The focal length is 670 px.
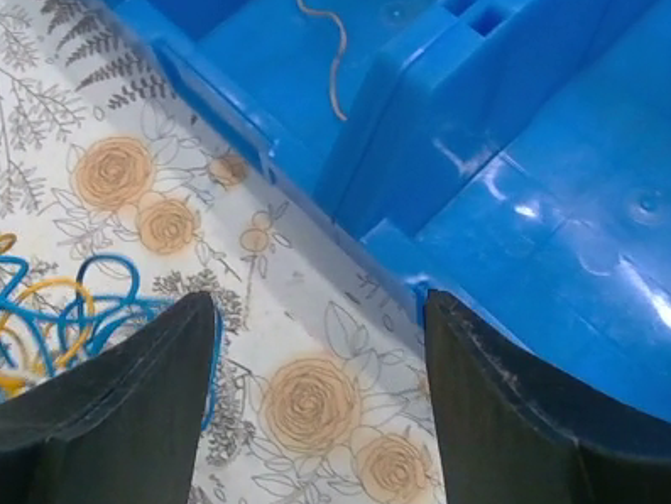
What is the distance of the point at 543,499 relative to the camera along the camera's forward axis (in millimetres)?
71

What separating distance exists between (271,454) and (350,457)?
3.2cm

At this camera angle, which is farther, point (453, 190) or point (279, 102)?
point (279, 102)

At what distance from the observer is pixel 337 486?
0.872 feet

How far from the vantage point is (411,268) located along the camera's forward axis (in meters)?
0.235

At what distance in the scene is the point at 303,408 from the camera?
0.907ft

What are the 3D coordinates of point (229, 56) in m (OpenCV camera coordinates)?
(-0.054, -0.099, 0.333)

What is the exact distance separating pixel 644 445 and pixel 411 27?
16.1 cm

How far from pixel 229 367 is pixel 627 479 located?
0.245 m

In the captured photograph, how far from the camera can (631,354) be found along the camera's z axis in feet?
0.895

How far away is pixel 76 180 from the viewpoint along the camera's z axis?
31.9cm

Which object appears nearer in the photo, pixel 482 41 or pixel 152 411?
pixel 152 411

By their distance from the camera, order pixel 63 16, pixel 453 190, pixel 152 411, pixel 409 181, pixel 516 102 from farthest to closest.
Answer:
pixel 63 16 → pixel 453 190 → pixel 516 102 → pixel 409 181 → pixel 152 411

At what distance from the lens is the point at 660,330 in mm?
275

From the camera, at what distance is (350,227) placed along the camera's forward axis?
240 millimetres

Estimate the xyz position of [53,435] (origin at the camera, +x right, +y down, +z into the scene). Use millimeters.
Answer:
(-30, 19, 70)

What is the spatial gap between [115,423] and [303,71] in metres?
0.270

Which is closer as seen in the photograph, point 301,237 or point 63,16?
point 301,237

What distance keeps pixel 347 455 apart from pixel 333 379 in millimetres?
31

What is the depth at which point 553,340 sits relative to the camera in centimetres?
27.7

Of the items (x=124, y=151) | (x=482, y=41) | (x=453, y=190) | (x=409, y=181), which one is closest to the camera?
(x=482, y=41)

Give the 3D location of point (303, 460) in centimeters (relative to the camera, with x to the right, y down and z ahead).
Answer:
(-1.3, 8.4, 27.0)

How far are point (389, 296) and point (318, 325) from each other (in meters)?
0.033
